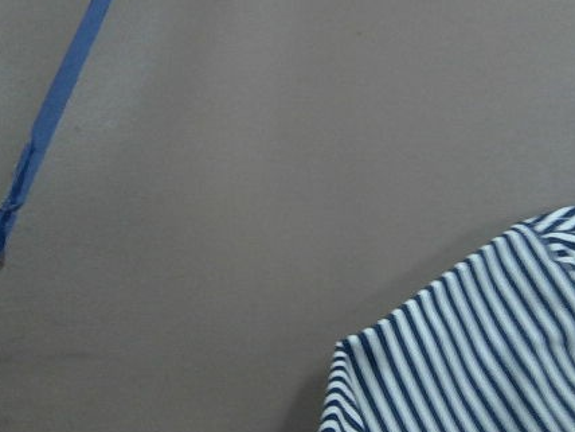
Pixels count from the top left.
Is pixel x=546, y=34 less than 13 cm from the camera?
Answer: no
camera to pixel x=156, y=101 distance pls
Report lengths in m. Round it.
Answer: Pixel x=156, y=101 sits about 0.28 m away.
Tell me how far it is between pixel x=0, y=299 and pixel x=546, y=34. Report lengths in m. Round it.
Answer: I get 0.26 m.
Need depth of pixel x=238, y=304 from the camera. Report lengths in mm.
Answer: Somewhere near 238 mm.
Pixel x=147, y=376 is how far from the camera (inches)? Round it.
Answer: Looks like 9 in.
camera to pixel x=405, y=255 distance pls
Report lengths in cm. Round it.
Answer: 24 cm from the camera.
